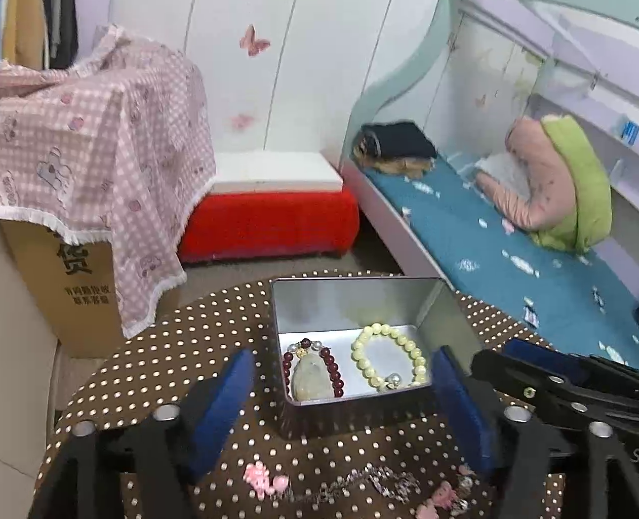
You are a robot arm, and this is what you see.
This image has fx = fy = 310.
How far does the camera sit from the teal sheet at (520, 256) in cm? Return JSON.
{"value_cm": 101.4}
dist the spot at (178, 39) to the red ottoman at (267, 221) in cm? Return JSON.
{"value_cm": 85.4}
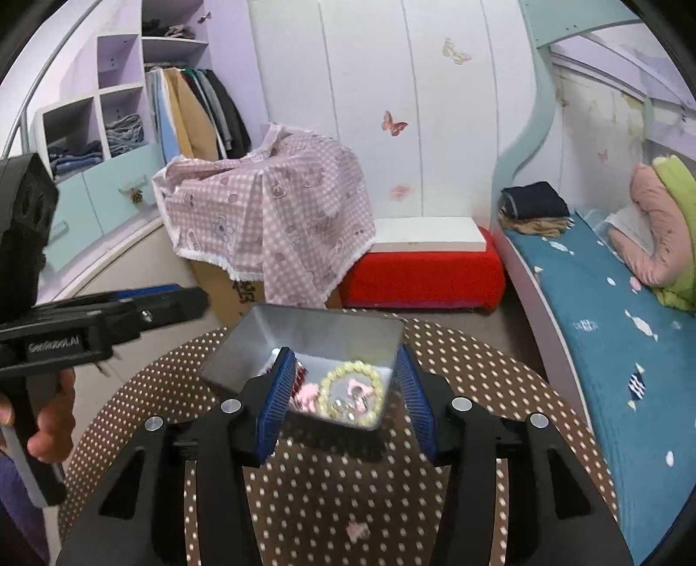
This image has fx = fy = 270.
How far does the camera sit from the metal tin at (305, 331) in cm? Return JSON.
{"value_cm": 24.6}
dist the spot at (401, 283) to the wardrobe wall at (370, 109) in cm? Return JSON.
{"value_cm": 85.8}
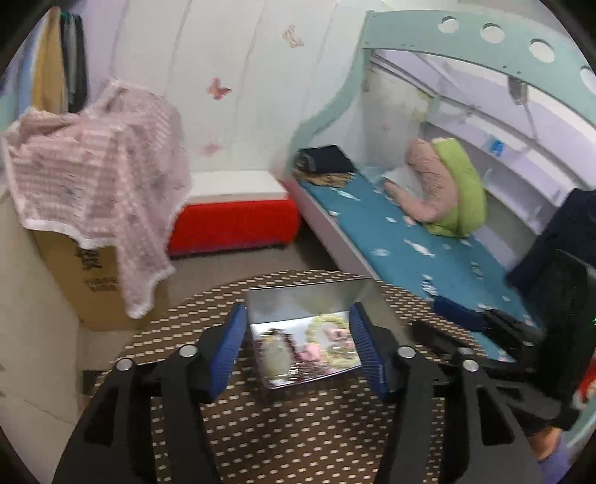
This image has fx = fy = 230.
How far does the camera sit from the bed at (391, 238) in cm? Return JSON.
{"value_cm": 104.9}
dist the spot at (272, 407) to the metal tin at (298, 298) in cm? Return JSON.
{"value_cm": 11.6}
